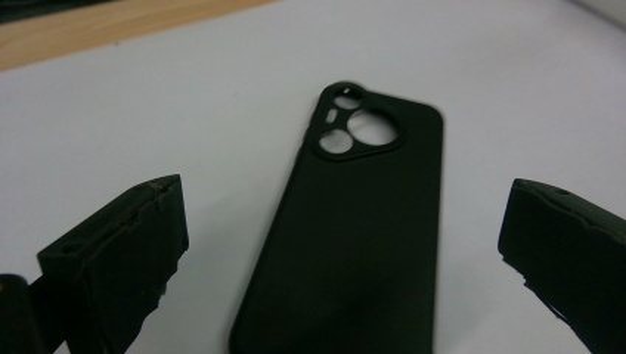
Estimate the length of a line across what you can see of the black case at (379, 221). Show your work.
Actual size ≈ 7.7 cm
Edges: (275, 216), (437, 225)
Size in the image = √((437 − 275)² + (225 − 216)²) = 162 px
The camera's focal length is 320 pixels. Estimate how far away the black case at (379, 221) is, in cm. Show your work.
Depth = focal length × actual size ÷ size in the image = 320 × 7.7 ÷ 162 = 15.2 cm
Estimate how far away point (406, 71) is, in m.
0.229
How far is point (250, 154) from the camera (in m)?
0.179
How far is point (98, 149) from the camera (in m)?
0.174
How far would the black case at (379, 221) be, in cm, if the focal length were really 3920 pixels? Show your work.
Depth = focal length × actual size ÷ size in the image = 3920 × 7.7 ÷ 162 = 186.3 cm
